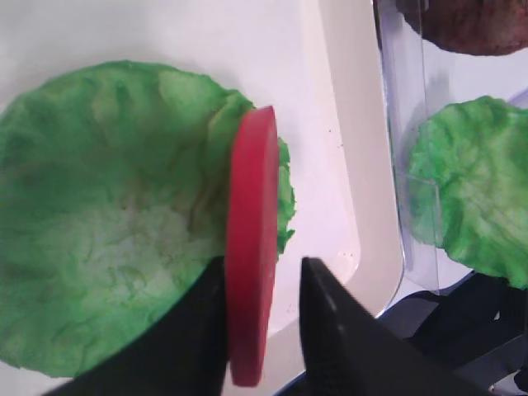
how far left-right is the tomato slice @ [252, 248] relative to the hand
Use a full sentence.
Seen from the wrist camera, the tomato slice @ [252, 248] is offset from the fingertips by 0.4 cm to the left.
What's the vertical misalignment between the gripper heading and the tomato slice @ [252, 248], seen in the wrist cam? Use a full sentence.
In the wrist view, the vertical jog that puts the tool tip in line with the tomato slice @ [252, 248] is 2.3 cm up.
What depth would a depth sensor at the camera report for the tomato slice @ [252, 248]? Use a full sentence.
Measured from the camera, the tomato slice @ [252, 248] is 8.9 cm away.
